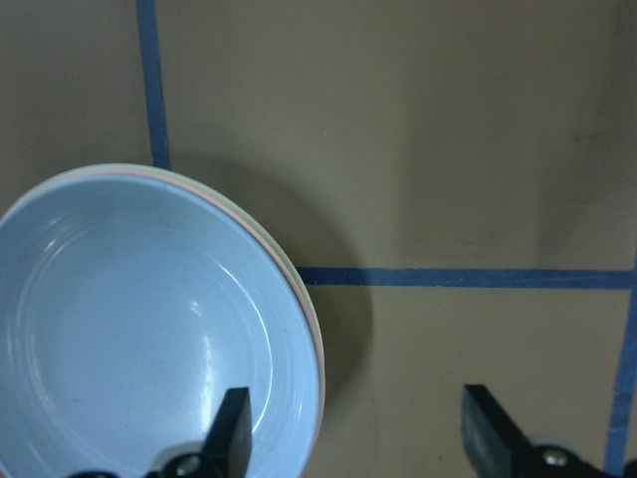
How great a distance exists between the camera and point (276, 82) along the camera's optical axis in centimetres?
25.1

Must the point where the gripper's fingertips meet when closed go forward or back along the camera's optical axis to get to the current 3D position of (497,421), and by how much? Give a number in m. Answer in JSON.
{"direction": "back", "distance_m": 0.034}

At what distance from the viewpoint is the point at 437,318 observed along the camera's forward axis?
10.47 inches

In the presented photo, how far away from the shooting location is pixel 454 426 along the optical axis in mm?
279

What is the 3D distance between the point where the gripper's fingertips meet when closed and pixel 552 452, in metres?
0.068

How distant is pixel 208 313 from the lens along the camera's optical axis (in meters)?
0.271

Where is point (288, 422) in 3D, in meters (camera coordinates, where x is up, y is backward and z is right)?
(-0.101, -0.248, -0.020)

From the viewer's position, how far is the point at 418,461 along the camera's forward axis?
0.288 meters

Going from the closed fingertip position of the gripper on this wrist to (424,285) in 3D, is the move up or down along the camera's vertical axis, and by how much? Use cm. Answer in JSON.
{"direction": "up", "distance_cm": 3.2}

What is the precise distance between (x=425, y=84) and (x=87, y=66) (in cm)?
19.2

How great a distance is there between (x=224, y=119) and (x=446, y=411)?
0.710 ft

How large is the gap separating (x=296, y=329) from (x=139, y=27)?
0.187 meters

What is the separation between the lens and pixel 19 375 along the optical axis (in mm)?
265

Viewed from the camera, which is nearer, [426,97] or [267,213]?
[426,97]

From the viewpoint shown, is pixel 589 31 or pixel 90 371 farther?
pixel 90 371

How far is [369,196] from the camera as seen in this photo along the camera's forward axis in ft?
0.844

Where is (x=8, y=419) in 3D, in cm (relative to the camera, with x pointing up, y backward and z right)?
(-10.4, -25.9, -18.0)

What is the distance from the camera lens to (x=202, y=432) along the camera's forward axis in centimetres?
27.6

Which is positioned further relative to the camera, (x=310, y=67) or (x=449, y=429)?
(x=449, y=429)

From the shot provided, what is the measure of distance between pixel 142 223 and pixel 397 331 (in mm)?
157

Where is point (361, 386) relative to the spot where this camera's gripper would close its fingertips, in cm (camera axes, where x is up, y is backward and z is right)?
(-3.2, -12.2, 1.2)

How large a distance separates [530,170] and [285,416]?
0.609 feet

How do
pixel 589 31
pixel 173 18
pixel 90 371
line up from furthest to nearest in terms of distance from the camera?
pixel 90 371 > pixel 173 18 > pixel 589 31

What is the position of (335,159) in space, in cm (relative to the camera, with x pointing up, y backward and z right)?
(4.2, -25.5, 0.6)

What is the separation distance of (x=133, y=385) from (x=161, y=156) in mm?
138

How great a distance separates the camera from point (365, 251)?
0.264 m

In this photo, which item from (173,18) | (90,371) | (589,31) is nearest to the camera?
(589,31)
